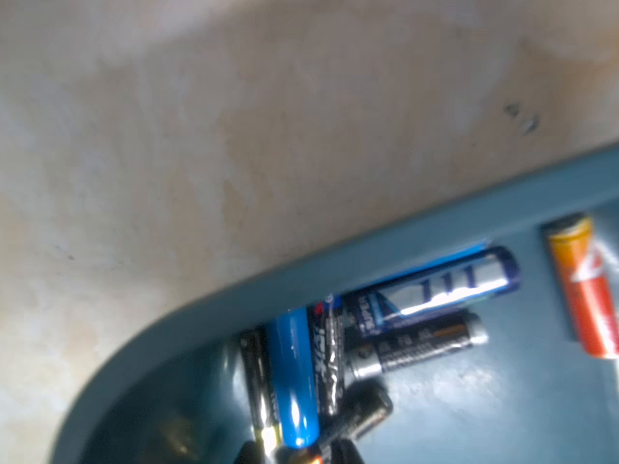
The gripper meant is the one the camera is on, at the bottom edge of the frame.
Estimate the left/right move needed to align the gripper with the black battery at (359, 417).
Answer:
0.7 inches right
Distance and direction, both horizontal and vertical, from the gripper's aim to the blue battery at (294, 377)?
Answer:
0.1 inches left, 0.6 inches up
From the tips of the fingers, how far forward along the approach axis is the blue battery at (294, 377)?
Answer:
0.6 inches
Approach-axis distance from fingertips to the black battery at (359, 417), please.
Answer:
0.6 inches
